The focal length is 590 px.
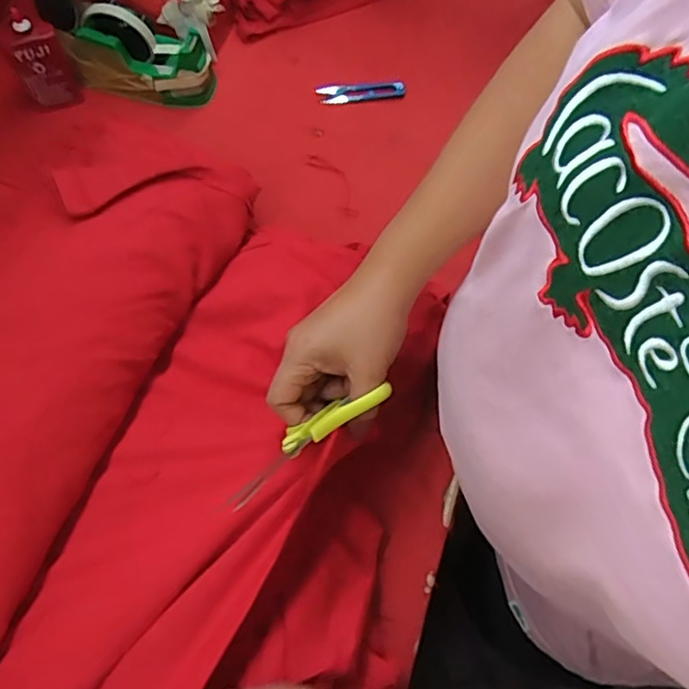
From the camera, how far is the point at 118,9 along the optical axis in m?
0.59

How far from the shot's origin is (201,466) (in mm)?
470

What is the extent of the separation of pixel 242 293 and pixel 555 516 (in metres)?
0.34

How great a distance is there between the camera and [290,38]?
0.74m

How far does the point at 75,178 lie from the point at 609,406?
1.588ft

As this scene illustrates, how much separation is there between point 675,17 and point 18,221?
21.74 inches

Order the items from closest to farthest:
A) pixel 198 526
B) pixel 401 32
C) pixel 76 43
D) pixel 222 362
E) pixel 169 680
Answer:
1. pixel 169 680
2. pixel 198 526
3. pixel 222 362
4. pixel 76 43
5. pixel 401 32

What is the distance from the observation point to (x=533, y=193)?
271 millimetres

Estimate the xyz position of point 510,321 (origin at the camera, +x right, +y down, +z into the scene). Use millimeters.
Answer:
(84, -12, 307)

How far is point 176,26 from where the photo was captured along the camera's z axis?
677 mm

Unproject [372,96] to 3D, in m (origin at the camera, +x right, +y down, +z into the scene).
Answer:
(0.033, -0.302, 0.707)

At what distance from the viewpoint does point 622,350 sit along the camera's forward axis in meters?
0.24

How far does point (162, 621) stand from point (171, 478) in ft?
0.33

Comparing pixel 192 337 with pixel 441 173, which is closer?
pixel 441 173

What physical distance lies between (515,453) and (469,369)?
7.3 centimetres

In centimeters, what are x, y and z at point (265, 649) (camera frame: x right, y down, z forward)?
(-5.9, 22.4, 43.8)

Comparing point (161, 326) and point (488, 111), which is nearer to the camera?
point (488, 111)

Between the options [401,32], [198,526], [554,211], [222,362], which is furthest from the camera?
[401,32]

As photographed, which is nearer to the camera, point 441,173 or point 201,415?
point 441,173

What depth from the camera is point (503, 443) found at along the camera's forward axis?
1.130 feet

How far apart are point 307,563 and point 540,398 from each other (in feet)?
0.88

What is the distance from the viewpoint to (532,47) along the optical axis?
16.09 inches

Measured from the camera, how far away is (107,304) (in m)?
0.46
